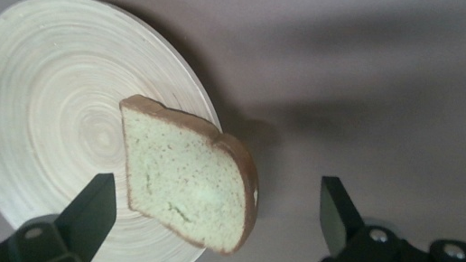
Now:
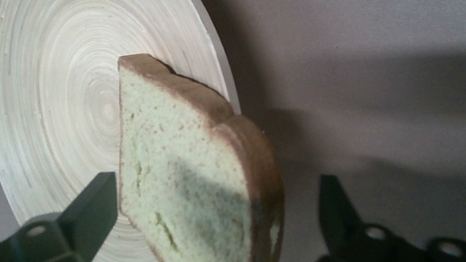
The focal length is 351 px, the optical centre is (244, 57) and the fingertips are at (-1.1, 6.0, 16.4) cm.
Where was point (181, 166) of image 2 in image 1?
[190, 169]
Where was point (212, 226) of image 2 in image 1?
[217, 200]
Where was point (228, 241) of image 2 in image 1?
[229, 205]
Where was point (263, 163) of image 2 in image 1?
[245, 158]
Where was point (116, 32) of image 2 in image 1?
[108, 80]
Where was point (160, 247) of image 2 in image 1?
[175, 223]
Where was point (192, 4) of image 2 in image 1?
[181, 63]
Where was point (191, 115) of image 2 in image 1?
[195, 138]
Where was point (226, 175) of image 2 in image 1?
[225, 169]
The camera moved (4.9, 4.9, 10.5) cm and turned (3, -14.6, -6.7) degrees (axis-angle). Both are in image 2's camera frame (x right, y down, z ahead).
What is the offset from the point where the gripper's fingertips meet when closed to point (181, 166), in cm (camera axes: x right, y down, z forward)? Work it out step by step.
In image 1: (190, 169)
Lens distortion: small
Corrected for the turn = (190, 169) rotated by (-3, 14.6, 6.7) degrees = (266, 186)
Shift in x = 266 - 181 = 85 px
Pixels from centre = 266 - 244 = 22 px
Depth = (focal length * move right - pixels from centre * move ahead) / shift = (351 * 4.9 - 22 * 10.5) / 85 = (1719.9 - 231) / 85 = 1488.9 / 85 = 17.5 cm
Right of the camera = (x - centre x) * depth / focal length = (181 - 244) * 17.5 / 351 = -3.1 cm
Down from the camera = (y - centre y) * depth / focal length = (166 - 57) * 17.5 / 351 = 5.4 cm
Offset = (right, down, depth) - fingertips = (-3.1, 5.4, 17.5) - (-1.1, 6.0, 16.4) = (-2.0, -0.6, 1.1) cm
Between the fingers? maybe
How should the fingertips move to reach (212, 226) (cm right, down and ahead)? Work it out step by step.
In image 1: (217, 200)
Lens distortion: small
Corrected for the turn = (217, 200) rotated by (-3, 14.6, 6.7) degrees = (289, 224)
Shift in x = 289 - 212 = 77 px
Pixels from centre = 289 - 244 = 45 px
Depth = (focal length * move right - pixels from centre * move ahead) / shift = (351 * 4.9 - 45 * 10.5) / 77 = (1719.9 - 472.5) / 77 = 1247.4 / 77 = 16.2 cm
Right of the camera = (x - centre x) * depth / focal length = (212 - 244) * 16.2 / 351 = -1.5 cm
Down from the camera = (y - centre y) * depth / focal length = (226 - 57) * 16.2 / 351 = 7.8 cm
Offset = (right, down, depth) - fingertips = (-1.5, 7.8, 16.2) - (-1.1, 6.0, 16.4) = (-0.4, 1.8, -0.2) cm
Between the fingers? no
